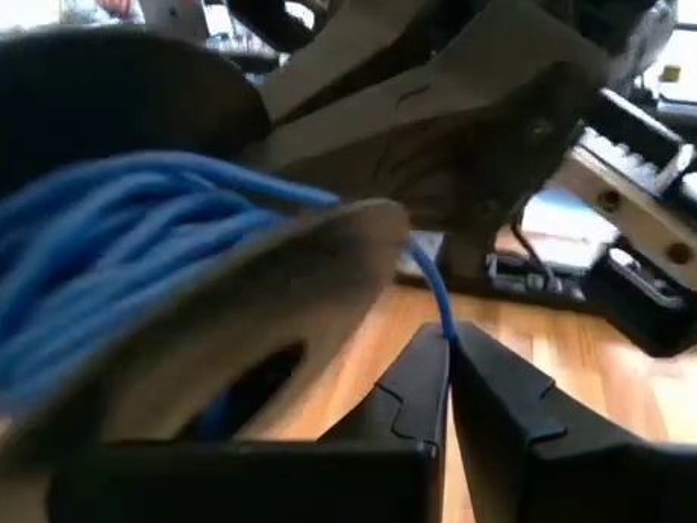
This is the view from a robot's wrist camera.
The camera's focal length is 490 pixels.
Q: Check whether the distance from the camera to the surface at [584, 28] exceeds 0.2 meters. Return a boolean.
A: False
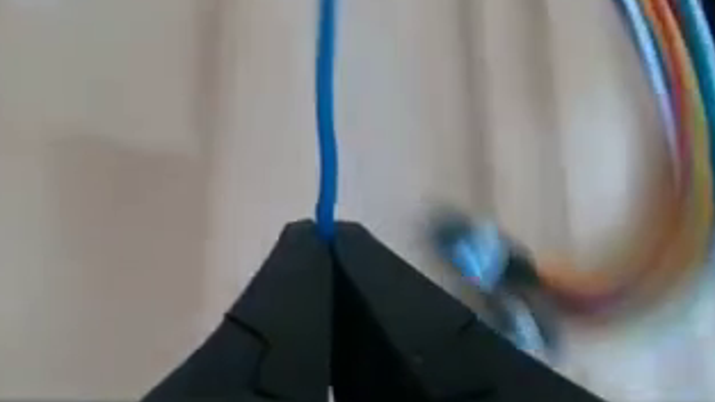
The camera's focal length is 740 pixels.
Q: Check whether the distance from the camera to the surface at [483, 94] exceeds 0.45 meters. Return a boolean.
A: False
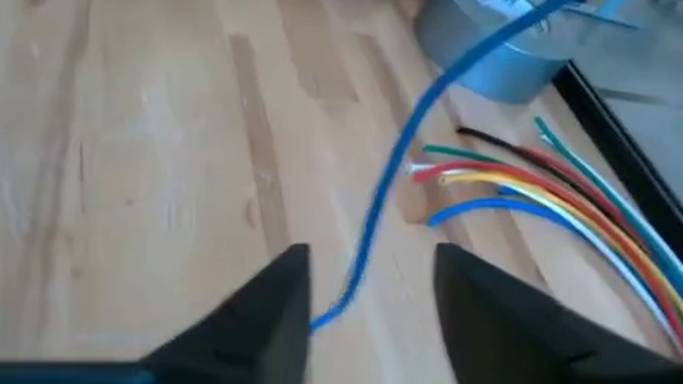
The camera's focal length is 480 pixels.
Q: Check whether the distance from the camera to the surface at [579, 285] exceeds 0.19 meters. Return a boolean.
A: True
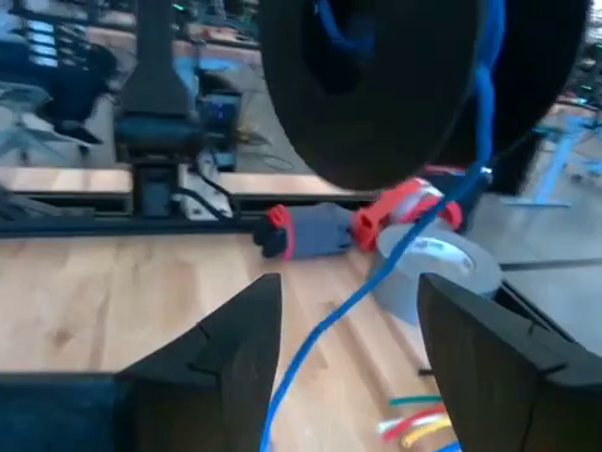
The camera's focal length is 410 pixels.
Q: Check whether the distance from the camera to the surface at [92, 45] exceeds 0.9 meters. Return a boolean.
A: True
